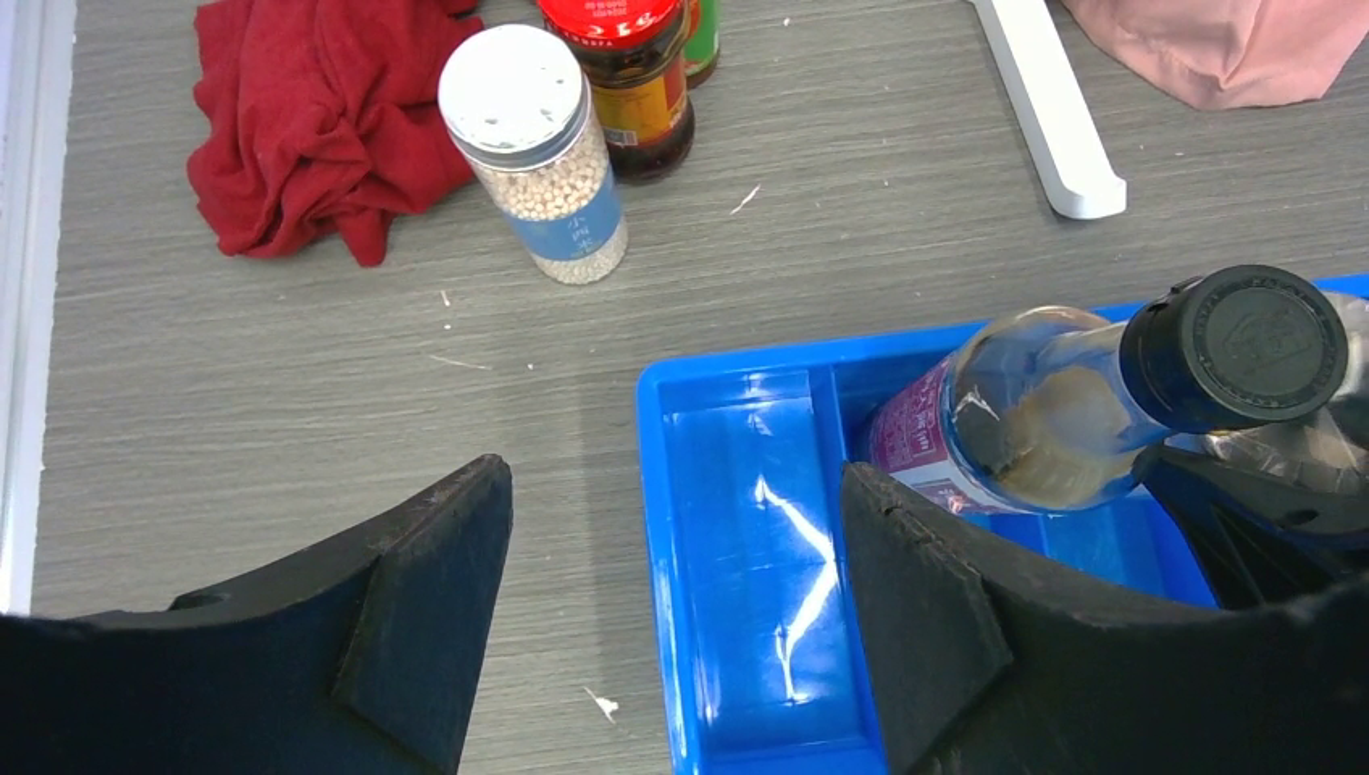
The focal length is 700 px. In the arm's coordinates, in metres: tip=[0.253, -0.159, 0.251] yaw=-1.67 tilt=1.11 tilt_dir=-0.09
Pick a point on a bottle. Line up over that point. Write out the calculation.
Bottle: pixel (1014, 435)
Spot straight below the gripper: (686, 527)
Offset right in the picture ≈ 0.096 m
Offset up in the picture ≈ 0.017 m
Picture right, in the arm's axes = (cos(yaw), sin(yaw)) = (cos(-1.67), sin(-1.67)) = (-0.099, -0.995)
Picture up, in the arm's axes = (-sin(yaw), cos(yaw)) = (0.995, -0.099)
Move = offset right × picture right + offset up × picture up = 0.096 × (-0.099, -0.995) + 0.017 × (0.995, -0.099) = (0.007, -0.097) m
Goal = tip + move = (0.253, -0.159) + (0.007, -0.097) = (0.260, -0.256) m
Length of the move = √(0.007² + (-0.097)²) = 0.097 m
Lined up to begin with (within 0.02 m)? 0.097 ≥ 0.02, so no
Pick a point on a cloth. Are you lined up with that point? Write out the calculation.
Cloth: pixel (325, 157)
Spot straight below the gripper: (686, 527)
Offset right in the picture ≈ -0.185 m
Offset up in the picture ≈ 0.185 m
Picture right, in the arm's axes = (cos(yaw), sin(yaw)) = (cos(-1.67), sin(-1.67)) = (-0.099, -0.995)
Picture up, in the arm's axes = (-sin(yaw), cos(yaw)) = (0.995, -0.099)
Move = offset right × picture right + offset up × picture up = -0.185 × (-0.099, -0.995) + 0.185 × (0.995, -0.099) = (0.202, 0.166) m
Goal = tip + move = (0.253, -0.159) + (0.202, 0.166) = (0.455, 0.007) m
Length of the move = √(0.202² + 0.166²) = 0.261 m
Lined up (within 0.02 m)? 0.261 ≥ 0.02, so no
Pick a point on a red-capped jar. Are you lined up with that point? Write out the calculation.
Red-capped jar: pixel (625, 36)
Spot straight below the gripper: (686, 527)
Offset right in the picture ≈ -0.023 m
Offset up in the picture ≈ 0.195 m
Picture right, in the arm's axes = (cos(yaw), sin(yaw)) = (cos(-1.67), sin(-1.67)) = (-0.099, -0.995)
Picture up, in the arm's axes = (-sin(yaw), cos(yaw)) = (0.995, -0.099)
Move = offset right × picture right + offset up × picture up = -0.023 × (-0.099, -0.995) + 0.195 × (0.995, -0.099) = (0.196, 0.004) m
Goal = tip + move = (0.253, -0.159) + (0.196, 0.004) = (0.449, -0.155) m
Length of the move = √(0.196² + 0.004²) = 0.196 m
Lined up (within 0.02 m)? 0.196 ≥ 0.02, so no
